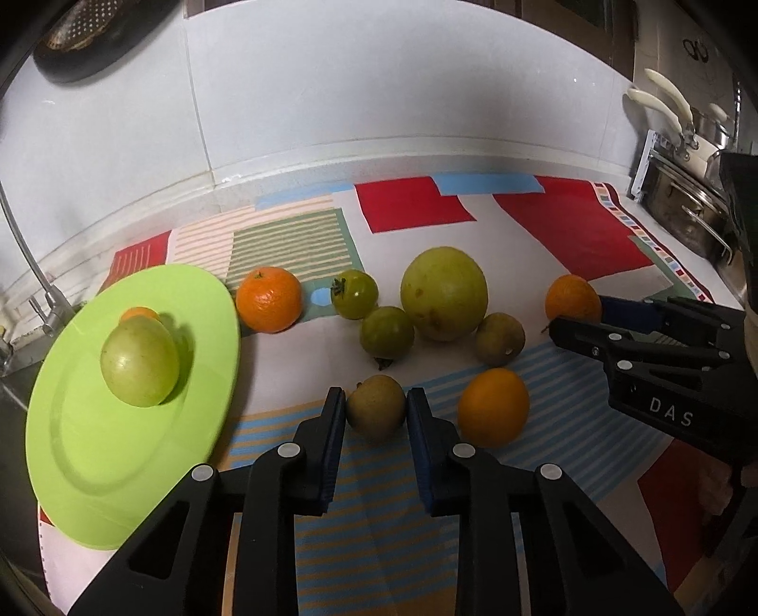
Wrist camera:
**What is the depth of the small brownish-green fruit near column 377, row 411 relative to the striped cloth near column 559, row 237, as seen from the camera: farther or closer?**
closer

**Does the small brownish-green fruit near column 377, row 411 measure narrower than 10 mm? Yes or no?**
No.

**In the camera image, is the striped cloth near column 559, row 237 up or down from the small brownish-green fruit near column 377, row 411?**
up

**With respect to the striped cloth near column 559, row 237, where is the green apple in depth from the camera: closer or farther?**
closer

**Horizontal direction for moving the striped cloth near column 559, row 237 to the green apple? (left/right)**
left

